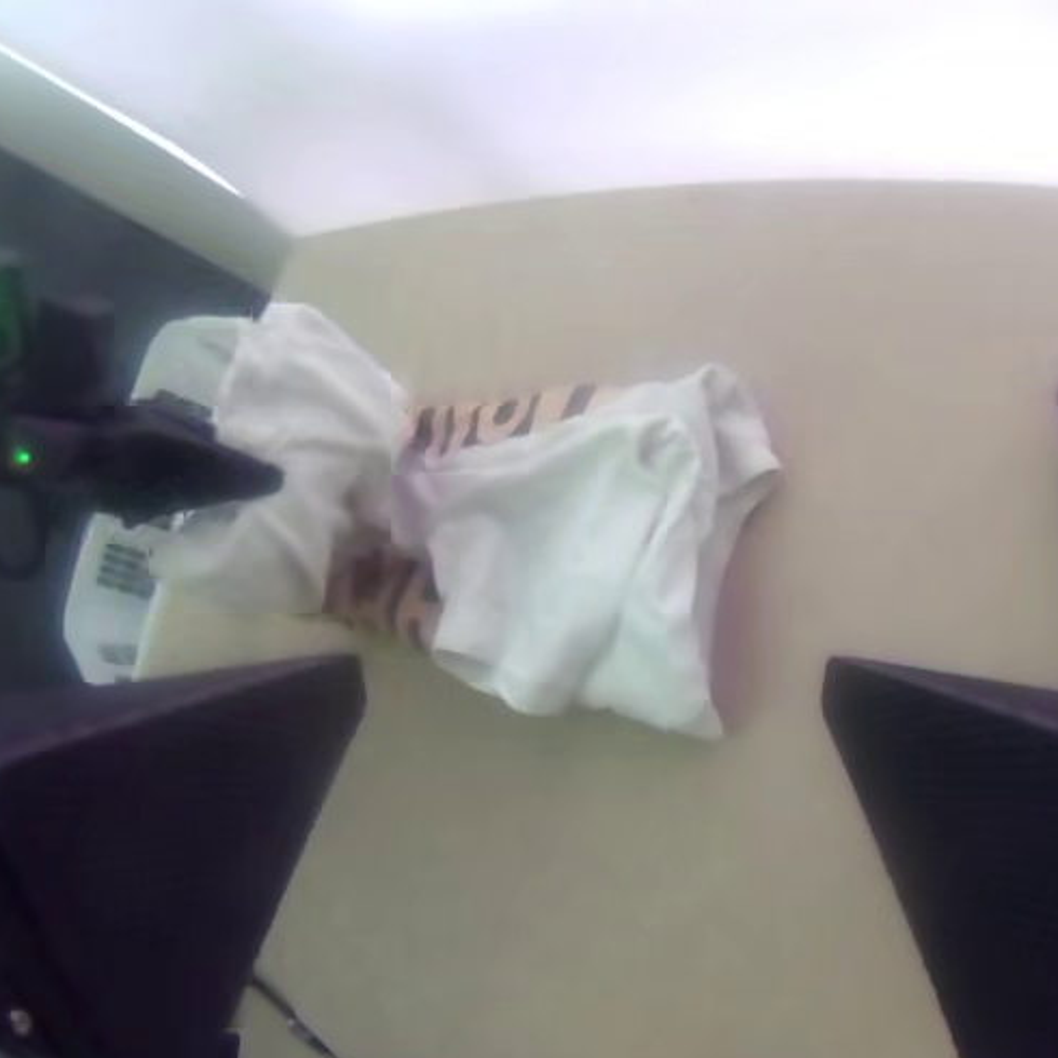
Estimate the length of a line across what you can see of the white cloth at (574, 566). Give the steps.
True size ≈ 18.0 cm
Edge pixels: (554, 710), (596, 408)
Apparent size = √((596 − 554)² + (710 − 408)²) = 305 px
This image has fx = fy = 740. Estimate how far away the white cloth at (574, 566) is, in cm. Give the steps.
Distance from the camera = focal length × true size ÷ apparent size = 740 × 18.0 ÷ 305 = 43.7 cm
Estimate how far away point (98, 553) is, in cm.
104.8
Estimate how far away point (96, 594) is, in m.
1.027
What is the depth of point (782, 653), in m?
0.385
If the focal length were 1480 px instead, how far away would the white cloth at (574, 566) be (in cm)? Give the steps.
Distance from the camera = focal length × true size ÷ apparent size = 1480 × 18.0 ÷ 305 = 87.3 cm
